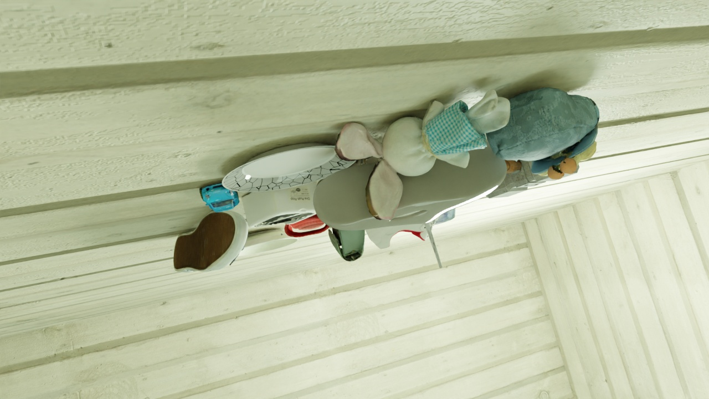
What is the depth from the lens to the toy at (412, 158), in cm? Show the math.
Edges: (366, 198), (509, 101)
True size across the view ≈ 21.3 cm
Size in pixels = √((509 − 366)² + (198 − 101)²) = 173 px
Focal length ≈ 510 px
Depth = focal length × true size / size in pixels = 510 × 21.3 / 173 = 62.8 cm
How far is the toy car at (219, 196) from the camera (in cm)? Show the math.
Edges: (201, 197), (238, 197)
True size across the view ≈ 5.6 cm
Size in pixels = 238 − 201 = 37 px
Depth = focal length × true size / size in pixels = 510 × 5.6 / 37 = 77.2 cm
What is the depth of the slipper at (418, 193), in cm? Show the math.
Edges: (313, 203), (504, 179)
True size across the view ≈ 26.8 cm
Size in pixels = √((504 − 313)² + (203 − 179)²) = 193 px
Depth = focal length × true size / size in pixels = 510 × 26.8 / 193 = 70.8 cm
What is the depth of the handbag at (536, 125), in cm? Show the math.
Edges: (487, 134), (597, 133)
True size across the view ≈ 14.7 cm
Size in pixels = √((597 − 487)² + (134 − 133)²) = 110 px
Depth = focal length × true size / size in pixels = 510 × 14.7 / 110 = 68.2 cm
